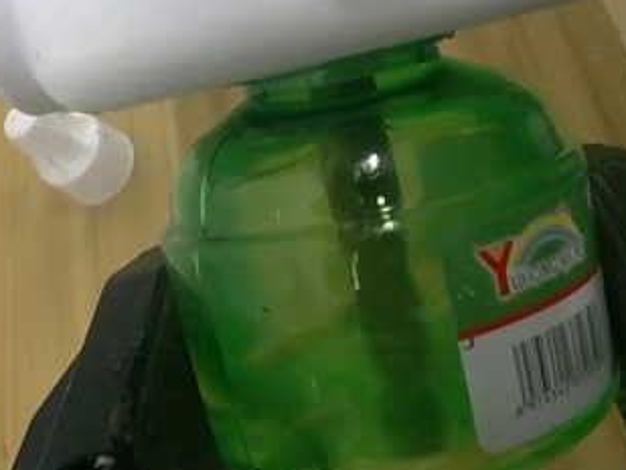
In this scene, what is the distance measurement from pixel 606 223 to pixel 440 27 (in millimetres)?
29

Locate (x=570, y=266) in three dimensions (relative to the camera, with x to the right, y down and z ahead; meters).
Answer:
(0.024, 0.003, 0.074)

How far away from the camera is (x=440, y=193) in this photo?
0.234ft

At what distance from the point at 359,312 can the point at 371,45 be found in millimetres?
24

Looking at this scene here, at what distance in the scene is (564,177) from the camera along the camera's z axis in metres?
0.07

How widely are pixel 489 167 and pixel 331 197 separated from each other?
0.01 m

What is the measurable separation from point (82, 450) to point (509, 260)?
4.0cm

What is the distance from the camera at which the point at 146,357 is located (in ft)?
0.25

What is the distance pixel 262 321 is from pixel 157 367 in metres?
0.01

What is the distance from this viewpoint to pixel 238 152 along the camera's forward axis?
7.9 cm

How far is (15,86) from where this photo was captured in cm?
6.8

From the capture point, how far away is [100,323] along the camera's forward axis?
0.274ft

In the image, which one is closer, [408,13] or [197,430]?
[408,13]

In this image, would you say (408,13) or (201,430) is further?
(201,430)

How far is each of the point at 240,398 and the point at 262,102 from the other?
0.03m

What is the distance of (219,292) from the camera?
7.8 centimetres

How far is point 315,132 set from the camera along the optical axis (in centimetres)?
7.4

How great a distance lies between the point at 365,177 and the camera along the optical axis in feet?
0.24

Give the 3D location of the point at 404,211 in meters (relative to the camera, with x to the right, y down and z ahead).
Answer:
(0.008, -0.002, 0.071)

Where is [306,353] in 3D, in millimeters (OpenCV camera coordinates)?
(-1, 11, 75)
